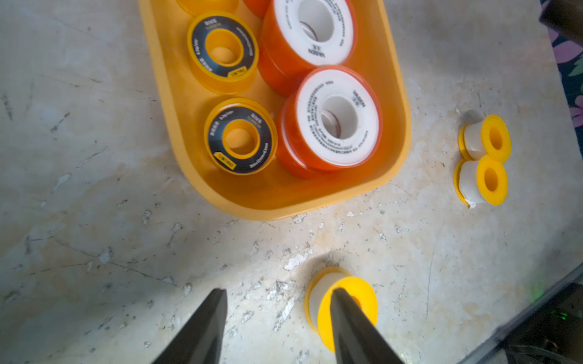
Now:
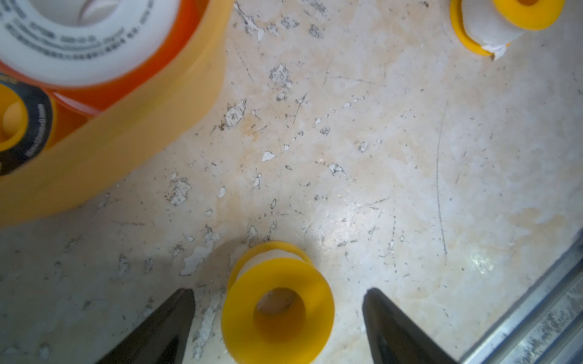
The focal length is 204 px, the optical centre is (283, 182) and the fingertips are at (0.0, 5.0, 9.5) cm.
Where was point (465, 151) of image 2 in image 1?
[447, 254]
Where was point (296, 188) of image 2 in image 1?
[360, 239]
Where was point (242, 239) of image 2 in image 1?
[323, 259]
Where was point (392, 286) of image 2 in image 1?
[395, 324]
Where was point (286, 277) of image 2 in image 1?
[360, 291]
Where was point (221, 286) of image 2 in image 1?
[304, 285]
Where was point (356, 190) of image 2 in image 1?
[389, 253]
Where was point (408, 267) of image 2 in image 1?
[406, 315]
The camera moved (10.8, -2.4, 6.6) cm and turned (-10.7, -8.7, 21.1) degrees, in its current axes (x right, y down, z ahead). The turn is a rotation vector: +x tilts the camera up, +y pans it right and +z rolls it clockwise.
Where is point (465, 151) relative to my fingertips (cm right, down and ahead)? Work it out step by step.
Match in image 1: (447, 254)
Lens distortion: small
Without the rotation = (447, 254) rotated by (10.7, 8.7, -21.1) degrees = (511, 145)
Parallax in x = 511 − 465 = 46 px
Pixels from centre = 511 − 283 = 228 px
Depth = (focal length × move right − pixels from centre × move ahead) ÷ parallax = (204 × 10.8 − 228 × 6.6) ÷ 46 = (2203.2 − 1504.8) ÷ 46 = 698.4 ÷ 46 = 15.2 cm
Right of the camera ≈ 13.7 cm
Down from the camera ≈ -2.1 cm
Offset = (right, down, depth) − fingertips = (13.7, -2.1, 15.2) − (0.0, 5.0, 9.5) = (13.7, -7.1, 5.7) cm
Between the fingers? no
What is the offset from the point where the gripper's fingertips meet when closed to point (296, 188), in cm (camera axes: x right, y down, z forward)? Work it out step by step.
Match in image 1: (360, 239)
Lens distortion: small
Without the rotation = (360, 239) rotated by (10.7, 8.7, -21.1) degrees = (405, 164)
Parallax in x = 405 − 296 = 109 px
Pixels from centre = 405 − 283 = 122 px
Depth = (focal length × move right − pixels from centre × move ahead) ÷ parallax = (204 × 10.8 − 122 × 6.6) ÷ 109 = (2203.2 − 805.2) ÷ 109 = 1398 ÷ 109 = 12.8 cm
Right of the camera = (x − centre x) × depth ÷ focal length = (296 − 283) × 12.8 ÷ 204 = 0.8 cm
Down from the camera = (y − centre y) × depth ÷ focal length = (188 − 182) × 12.8 ÷ 204 = 0.4 cm
Offset = (right, down, depth) − fingertips = (0.8, 0.4, 12.8) − (0.0, 5.0, 9.5) = (0.8, -4.6, 3.3) cm
Between the fingers? no
